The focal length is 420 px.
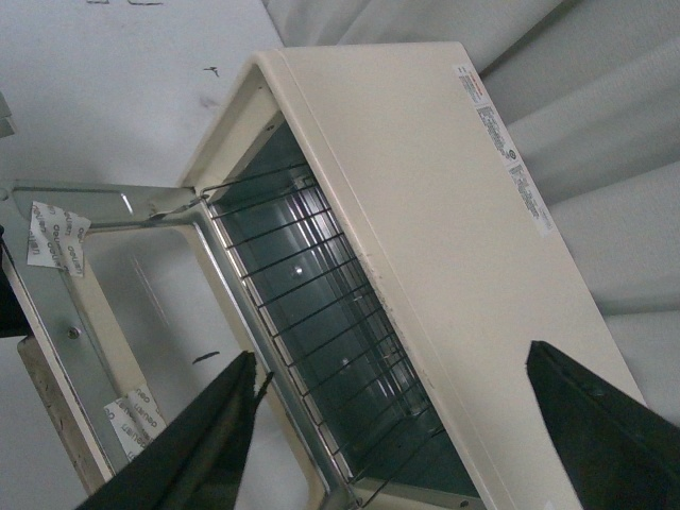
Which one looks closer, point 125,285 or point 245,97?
point 245,97

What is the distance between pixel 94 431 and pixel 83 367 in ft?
0.09

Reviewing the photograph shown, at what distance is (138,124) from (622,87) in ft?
1.26

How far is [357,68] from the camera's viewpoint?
0.26 meters

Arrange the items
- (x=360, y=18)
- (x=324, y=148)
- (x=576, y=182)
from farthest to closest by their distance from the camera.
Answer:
(x=360, y=18) → (x=576, y=182) → (x=324, y=148)

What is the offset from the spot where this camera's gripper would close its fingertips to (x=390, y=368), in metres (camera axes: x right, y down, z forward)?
(0.040, 0.081, 0.303)

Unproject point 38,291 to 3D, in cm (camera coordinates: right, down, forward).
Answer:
(-12.8, 1.3, 17.8)

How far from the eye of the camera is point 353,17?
0.43m

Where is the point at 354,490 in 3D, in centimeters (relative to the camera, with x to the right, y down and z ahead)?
(1.1, 17.9, 32.6)

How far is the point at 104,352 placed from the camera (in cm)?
18.7

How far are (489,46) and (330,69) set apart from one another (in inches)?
6.20

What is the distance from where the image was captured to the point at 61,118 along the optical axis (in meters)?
0.35

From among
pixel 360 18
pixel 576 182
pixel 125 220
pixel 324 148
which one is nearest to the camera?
pixel 324 148

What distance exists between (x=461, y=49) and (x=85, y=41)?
334mm

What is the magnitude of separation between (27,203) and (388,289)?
0.567ft

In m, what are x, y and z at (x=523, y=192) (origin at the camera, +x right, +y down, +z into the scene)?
(0.140, -0.052, 0.324)

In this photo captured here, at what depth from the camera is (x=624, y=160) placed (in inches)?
11.75

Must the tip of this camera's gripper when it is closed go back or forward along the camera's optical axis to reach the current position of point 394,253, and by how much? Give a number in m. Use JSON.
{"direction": "forward", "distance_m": 0.125}

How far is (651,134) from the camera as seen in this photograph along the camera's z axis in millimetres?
280

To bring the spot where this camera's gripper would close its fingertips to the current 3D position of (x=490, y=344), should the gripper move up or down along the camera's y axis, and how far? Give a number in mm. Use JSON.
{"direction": "down", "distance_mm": 27}

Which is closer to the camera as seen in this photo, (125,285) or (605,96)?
(605,96)

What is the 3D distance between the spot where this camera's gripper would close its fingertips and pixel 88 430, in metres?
0.14

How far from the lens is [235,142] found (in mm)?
269

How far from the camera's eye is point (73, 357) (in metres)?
0.18

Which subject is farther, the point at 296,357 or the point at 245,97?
the point at 296,357

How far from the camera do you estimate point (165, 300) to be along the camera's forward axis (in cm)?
35.1

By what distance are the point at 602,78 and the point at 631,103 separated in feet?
0.08
